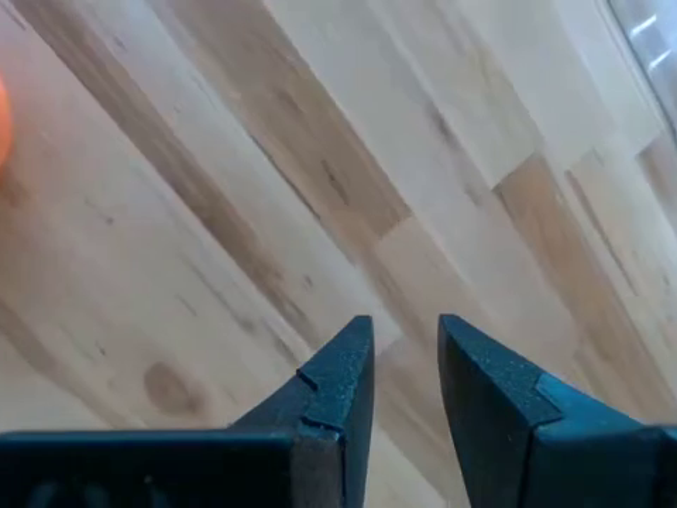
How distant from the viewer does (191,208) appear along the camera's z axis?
0.728 ft

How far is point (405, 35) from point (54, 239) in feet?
0.637

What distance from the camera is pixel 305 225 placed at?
0.234 meters

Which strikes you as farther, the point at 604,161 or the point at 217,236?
the point at 604,161

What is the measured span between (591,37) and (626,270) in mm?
142

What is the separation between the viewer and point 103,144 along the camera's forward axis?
21.1 cm

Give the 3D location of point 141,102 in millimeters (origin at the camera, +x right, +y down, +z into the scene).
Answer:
(-89, -69, 212)

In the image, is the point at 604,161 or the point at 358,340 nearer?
the point at 358,340

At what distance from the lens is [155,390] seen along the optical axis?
228 millimetres

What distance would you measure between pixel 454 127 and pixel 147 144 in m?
0.154

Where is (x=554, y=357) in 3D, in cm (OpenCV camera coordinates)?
(13.4, 6.4, 27.4)

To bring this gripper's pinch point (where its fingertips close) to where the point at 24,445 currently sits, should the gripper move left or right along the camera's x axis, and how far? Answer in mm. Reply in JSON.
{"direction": "left", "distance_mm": 41}

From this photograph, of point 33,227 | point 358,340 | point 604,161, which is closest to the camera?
point 358,340

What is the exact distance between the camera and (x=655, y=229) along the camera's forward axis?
0.278 m

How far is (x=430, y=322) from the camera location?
0.254 m

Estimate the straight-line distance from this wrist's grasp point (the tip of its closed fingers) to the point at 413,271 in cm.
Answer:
14.3

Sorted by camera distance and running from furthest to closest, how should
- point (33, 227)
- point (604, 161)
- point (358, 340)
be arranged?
point (604, 161), point (33, 227), point (358, 340)

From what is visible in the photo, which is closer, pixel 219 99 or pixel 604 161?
pixel 219 99

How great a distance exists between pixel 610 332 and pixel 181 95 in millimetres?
283

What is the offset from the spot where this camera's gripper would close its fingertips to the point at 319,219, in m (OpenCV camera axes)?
(-0.027, -0.037, 0.127)

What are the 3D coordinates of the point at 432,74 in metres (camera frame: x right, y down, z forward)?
(0.050, -0.095, 0.238)

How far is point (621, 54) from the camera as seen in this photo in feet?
0.849

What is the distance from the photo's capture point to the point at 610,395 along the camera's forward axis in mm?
287

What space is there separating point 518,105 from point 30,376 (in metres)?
0.281

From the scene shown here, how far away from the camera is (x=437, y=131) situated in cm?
24.2

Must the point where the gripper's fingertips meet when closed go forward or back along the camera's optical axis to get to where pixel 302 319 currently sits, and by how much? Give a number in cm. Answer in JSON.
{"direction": "forward", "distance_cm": 13.1}

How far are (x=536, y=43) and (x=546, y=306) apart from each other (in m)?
0.152
